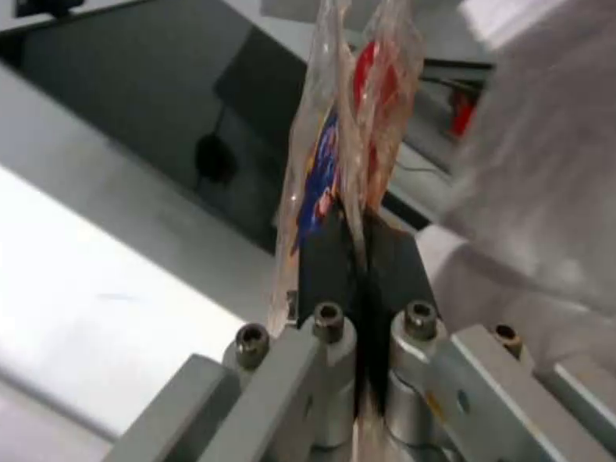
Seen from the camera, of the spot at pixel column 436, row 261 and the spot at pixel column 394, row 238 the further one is the spot at pixel column 436, row 261.
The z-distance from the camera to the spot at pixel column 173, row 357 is 97.0cm.
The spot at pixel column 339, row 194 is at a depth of 13.7cm.
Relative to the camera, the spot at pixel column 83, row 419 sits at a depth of 113.7cm.
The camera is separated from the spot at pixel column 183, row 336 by 93.4cm.
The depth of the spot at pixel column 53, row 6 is 111.1cm.
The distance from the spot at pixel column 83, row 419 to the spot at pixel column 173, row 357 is 40.7cm.
